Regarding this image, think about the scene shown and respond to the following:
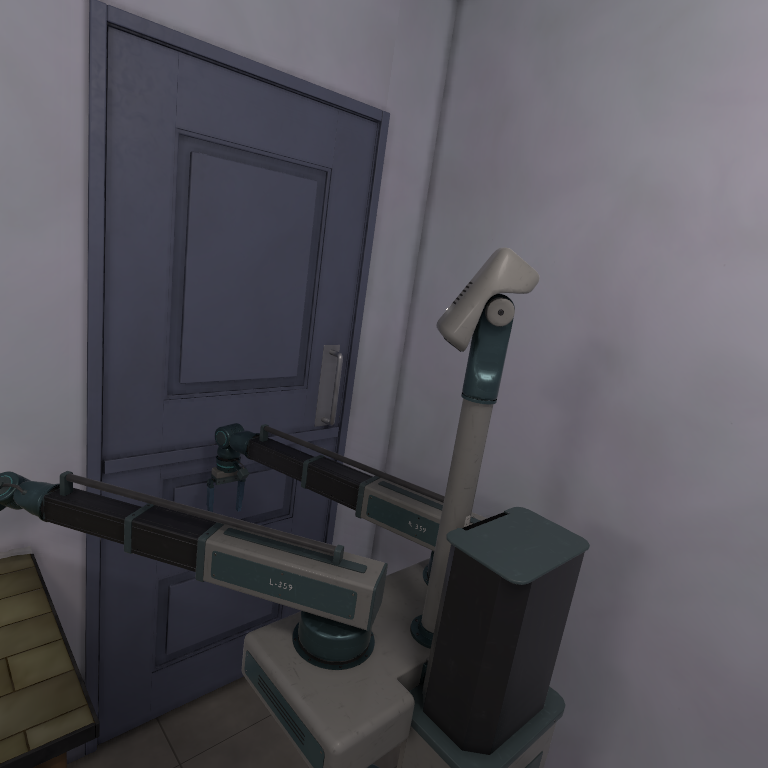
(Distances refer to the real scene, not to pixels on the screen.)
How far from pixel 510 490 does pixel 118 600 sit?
1261 mm

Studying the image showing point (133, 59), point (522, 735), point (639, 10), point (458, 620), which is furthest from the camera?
point (639, 10)

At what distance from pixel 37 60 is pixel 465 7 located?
1.332 m

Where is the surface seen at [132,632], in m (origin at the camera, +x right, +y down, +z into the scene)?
(-0.781, 0.772, 1.645)

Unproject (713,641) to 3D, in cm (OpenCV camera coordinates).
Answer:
(83.1, 64.9, 133.5)

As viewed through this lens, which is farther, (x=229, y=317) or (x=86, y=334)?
(x=229, y=317)

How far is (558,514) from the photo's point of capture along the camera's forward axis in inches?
64.35

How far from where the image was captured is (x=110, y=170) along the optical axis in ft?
4.136

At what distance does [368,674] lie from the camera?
89.0 cm

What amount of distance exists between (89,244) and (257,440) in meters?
0.632

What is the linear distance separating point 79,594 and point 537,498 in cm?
138.3

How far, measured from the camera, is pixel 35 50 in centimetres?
111.1

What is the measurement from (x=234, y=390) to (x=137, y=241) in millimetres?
517

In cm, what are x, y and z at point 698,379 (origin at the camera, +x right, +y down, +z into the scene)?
(78.6, -1.1, 132.4)

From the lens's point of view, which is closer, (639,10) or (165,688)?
(639,10)

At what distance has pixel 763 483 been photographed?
1.237m

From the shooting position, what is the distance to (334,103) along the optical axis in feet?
5.204

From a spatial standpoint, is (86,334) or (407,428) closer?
(86,334)

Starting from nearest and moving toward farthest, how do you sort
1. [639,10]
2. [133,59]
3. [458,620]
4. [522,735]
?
[458,620] < [522,735] < [133,59] < [639,10]

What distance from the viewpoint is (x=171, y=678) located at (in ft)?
5.882

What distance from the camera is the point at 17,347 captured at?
1237 mm

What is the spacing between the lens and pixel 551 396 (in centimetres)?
162.8

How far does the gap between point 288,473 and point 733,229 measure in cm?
123.7
